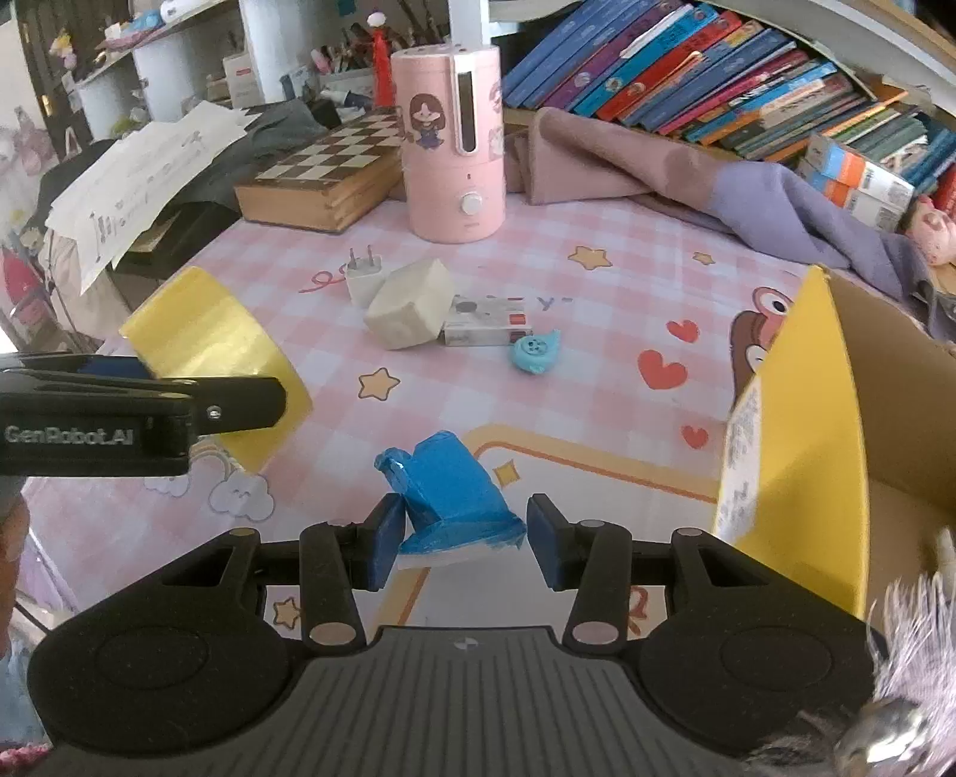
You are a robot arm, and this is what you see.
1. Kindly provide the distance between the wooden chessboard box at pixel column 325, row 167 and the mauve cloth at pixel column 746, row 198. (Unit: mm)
416
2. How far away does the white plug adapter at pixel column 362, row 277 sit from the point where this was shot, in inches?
11.9
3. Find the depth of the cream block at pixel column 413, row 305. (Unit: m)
0.260
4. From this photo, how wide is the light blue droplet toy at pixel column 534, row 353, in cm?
3.0
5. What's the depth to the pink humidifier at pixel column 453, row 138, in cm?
28.9
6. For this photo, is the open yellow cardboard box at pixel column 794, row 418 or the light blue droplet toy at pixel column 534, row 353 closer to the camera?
open yellow cardboard box
